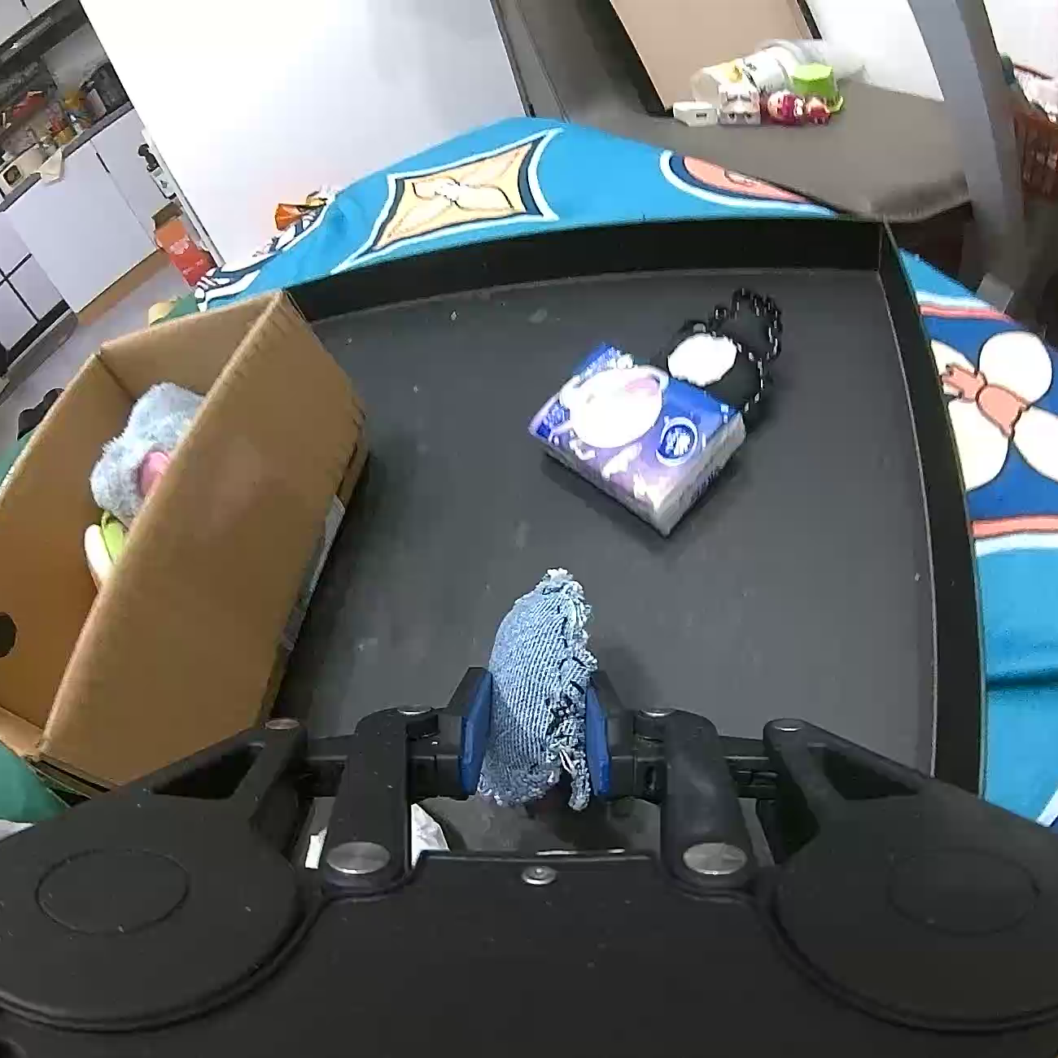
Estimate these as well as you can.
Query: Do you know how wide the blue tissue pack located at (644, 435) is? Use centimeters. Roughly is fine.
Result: About 5cm.
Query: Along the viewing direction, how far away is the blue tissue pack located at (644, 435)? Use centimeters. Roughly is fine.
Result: That's 22cm.
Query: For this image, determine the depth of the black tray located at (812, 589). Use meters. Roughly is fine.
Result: Roughly 0.20m.
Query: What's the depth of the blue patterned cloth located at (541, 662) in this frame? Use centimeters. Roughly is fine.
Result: Estimated at 13cm.
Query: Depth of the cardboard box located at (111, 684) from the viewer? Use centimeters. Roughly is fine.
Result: Maybe 15cm.
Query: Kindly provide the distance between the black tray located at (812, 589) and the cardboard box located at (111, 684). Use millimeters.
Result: My estimate is 237mm.
